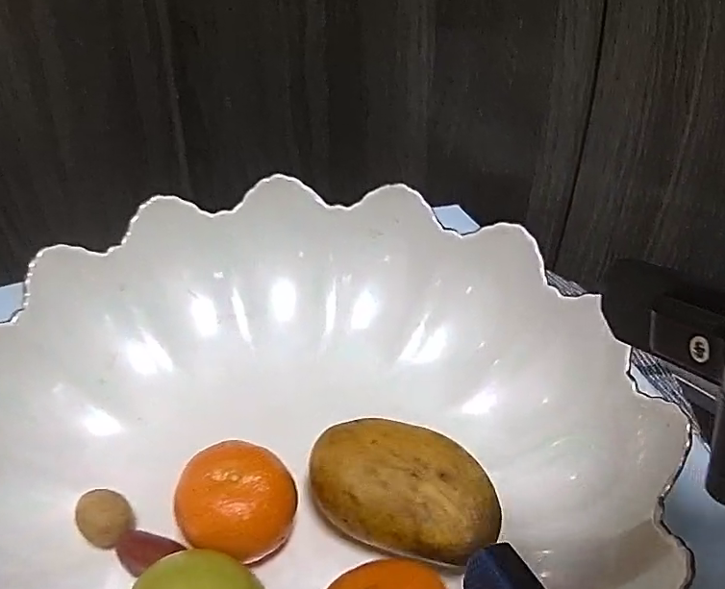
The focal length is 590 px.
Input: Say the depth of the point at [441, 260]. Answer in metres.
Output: 0.292 metres.
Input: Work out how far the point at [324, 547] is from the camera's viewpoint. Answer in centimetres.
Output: 21.2 centimetres.
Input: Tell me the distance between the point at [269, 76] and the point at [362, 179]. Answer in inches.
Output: 4.7 inches.
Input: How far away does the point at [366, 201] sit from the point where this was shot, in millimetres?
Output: 301 millimetres.
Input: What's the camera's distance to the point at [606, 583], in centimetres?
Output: 17.1 centimetres.
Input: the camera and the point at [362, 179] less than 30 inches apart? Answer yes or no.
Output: Yes.
